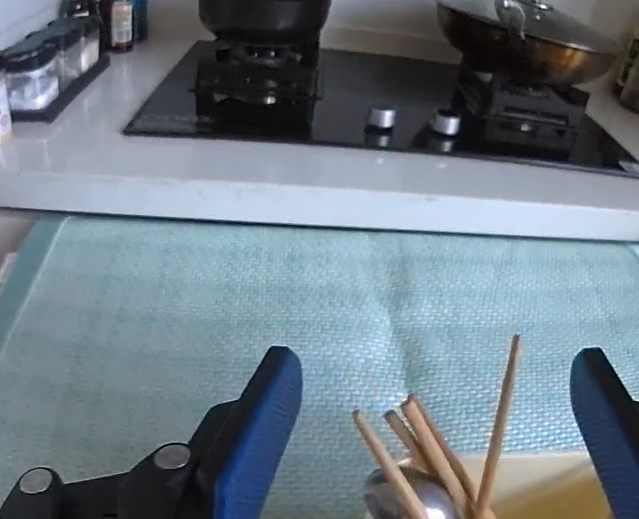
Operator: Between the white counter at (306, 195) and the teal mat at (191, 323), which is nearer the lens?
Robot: the teal mat
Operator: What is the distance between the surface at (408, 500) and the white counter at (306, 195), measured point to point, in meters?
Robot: It's about 0.389 m.
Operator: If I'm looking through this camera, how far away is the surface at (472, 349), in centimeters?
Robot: Maybe 44.2 cm.
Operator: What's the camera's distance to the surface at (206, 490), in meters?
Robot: Roughly 0.077 m.
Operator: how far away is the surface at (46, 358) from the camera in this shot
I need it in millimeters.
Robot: That's 393 mm.
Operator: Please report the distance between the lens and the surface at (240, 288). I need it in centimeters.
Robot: Its depth is about 47.9 cm.
